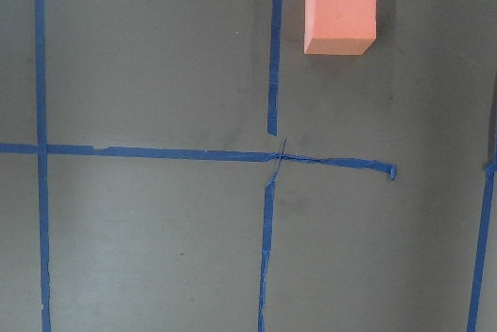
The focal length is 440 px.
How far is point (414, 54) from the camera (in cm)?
45.3
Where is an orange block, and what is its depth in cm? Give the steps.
Position in the image: (338, 25)
Edge pixels: (304, 27), (376, 27)
Apparent size = 376 − 304 = 72 px
Real size ≈ 6.7 cm
Depth = focal length × real size / apparent size = 440 × 6.7 / 72 = 40.9 cm
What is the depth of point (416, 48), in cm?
45.3
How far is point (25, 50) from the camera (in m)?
0.45
